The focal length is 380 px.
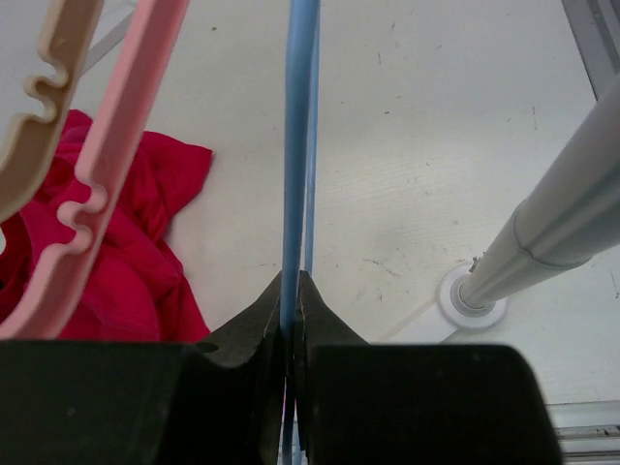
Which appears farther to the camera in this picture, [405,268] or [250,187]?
[250,187]

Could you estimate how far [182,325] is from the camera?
40.9 cm

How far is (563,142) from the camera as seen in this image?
0.354 metres

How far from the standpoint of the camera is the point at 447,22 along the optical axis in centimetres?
41.1

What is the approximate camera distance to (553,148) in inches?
13.98

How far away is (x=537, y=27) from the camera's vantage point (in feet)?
1.259

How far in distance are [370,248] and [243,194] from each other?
0.157 metres

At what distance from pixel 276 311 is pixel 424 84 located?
0.376m

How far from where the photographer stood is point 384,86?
414 mm

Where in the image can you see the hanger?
(298, 145)

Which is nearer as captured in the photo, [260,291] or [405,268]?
[405,268]

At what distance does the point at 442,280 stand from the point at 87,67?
55.3 centimetres

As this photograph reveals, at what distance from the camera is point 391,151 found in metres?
0.396

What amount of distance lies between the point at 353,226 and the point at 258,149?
146 millimetres

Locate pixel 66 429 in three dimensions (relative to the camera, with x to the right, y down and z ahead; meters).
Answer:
(-0.019, 0.015, 0.029)

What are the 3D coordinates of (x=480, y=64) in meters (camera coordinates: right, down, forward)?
(0.178, -0.181, 0.391)

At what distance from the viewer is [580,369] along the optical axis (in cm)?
31.2
